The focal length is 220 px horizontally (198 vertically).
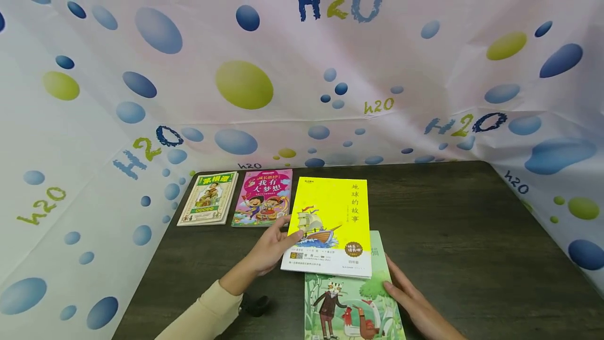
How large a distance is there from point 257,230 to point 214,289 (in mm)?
232

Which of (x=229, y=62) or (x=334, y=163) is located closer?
(x=229, y=62)

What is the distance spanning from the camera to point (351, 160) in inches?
29.11

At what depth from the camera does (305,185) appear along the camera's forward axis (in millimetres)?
541

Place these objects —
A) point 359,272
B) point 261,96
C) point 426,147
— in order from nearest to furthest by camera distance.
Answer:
point 359,272
point 261,96
point 426,147

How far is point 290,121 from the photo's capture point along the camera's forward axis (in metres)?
0.56

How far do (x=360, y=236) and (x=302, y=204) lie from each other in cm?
14.5

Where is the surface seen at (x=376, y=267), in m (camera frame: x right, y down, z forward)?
(0.147, 0.215, 0.442)

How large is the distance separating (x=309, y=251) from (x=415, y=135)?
1.502 feet

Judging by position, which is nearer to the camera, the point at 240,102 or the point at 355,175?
the point at 240,102

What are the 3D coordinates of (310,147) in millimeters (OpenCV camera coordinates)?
(22, -75, 667)

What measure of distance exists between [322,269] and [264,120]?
399mm

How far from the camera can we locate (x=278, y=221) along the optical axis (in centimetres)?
48.2

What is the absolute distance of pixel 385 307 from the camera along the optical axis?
392 millimetres

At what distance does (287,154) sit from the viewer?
0.70m

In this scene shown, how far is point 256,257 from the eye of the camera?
0.40m

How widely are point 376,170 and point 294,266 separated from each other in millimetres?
472

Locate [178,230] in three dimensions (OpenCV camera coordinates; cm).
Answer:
(-35.4, 19.1, 63.2)

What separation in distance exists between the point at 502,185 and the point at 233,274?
0.76m

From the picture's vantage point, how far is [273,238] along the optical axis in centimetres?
44.7

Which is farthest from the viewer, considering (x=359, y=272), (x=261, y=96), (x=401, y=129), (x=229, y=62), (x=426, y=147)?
(x=426, y=147)

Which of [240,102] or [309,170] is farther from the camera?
[309,170]

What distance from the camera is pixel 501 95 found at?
50.7 centimetres
